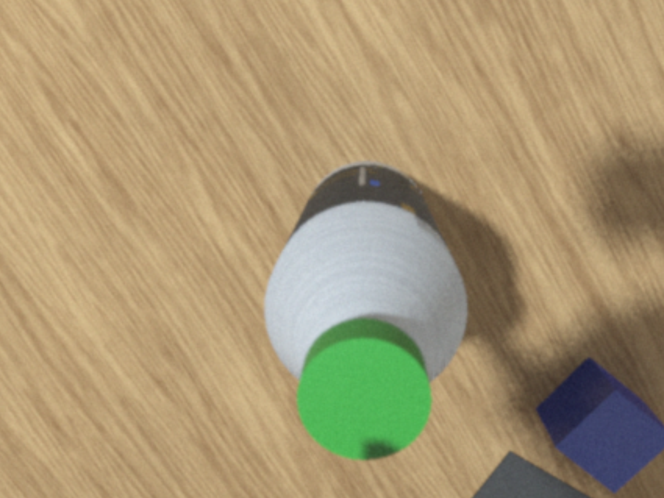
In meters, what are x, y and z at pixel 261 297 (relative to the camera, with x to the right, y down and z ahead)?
(-0.037, 0.026, 0.346)

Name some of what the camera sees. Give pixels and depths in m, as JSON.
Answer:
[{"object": "cube", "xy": [602, 425], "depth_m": 0.311}, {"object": "bottle", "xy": [366, 277], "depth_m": 0.174}]

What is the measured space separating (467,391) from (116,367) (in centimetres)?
19.1

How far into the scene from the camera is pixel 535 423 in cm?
35.5

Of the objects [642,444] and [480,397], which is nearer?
[642,444]

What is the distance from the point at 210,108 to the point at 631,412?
24.7cm

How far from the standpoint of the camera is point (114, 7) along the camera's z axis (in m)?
0.316

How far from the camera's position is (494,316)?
1.122ft

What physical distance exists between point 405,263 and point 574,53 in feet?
0.600

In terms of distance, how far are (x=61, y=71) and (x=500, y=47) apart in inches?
8.15

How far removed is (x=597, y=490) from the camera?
1.192 feet

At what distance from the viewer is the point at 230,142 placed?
0.328 meters

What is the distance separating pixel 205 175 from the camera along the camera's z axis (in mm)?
333

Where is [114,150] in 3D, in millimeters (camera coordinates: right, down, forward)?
(-107, -48, 332)

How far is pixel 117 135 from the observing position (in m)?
0.330

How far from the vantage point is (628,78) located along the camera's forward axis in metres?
0.311
